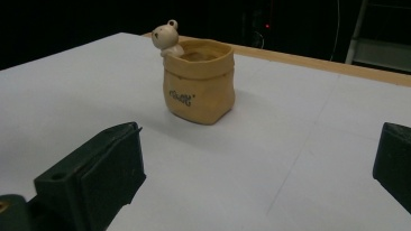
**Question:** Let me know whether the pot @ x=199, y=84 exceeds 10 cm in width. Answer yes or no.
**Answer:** No.

